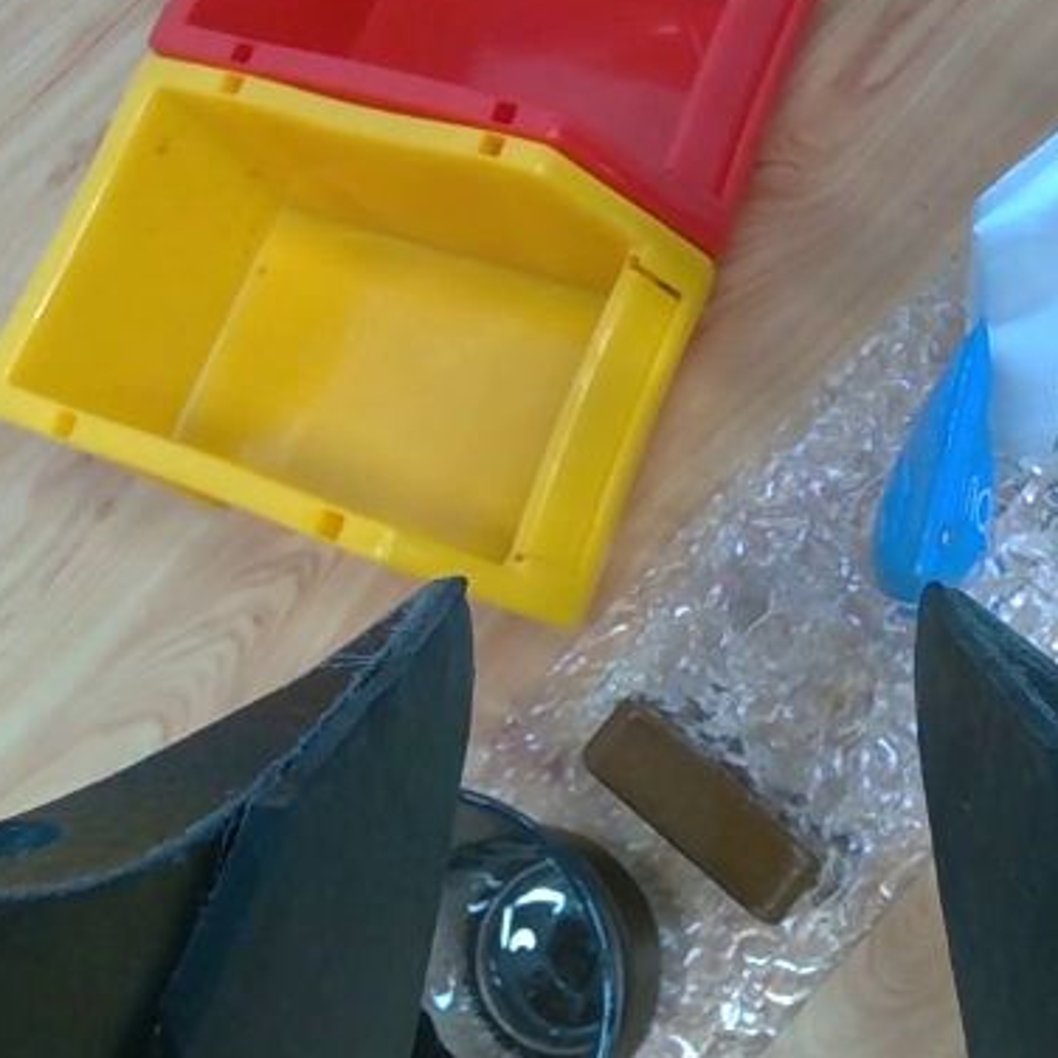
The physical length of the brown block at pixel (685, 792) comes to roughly two inches.
